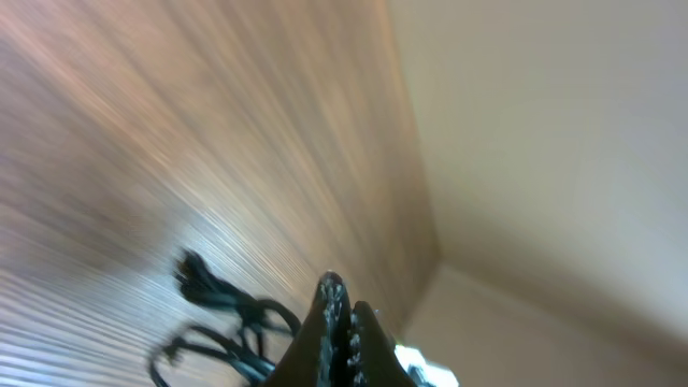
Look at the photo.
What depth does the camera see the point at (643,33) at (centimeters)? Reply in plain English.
Measured from the camera, the point at (643,33) is 36.2 cm away.
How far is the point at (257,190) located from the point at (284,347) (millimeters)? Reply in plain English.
The real-world distance between the point at (257,190) and the point at (284,347) is approximately 291 mm.
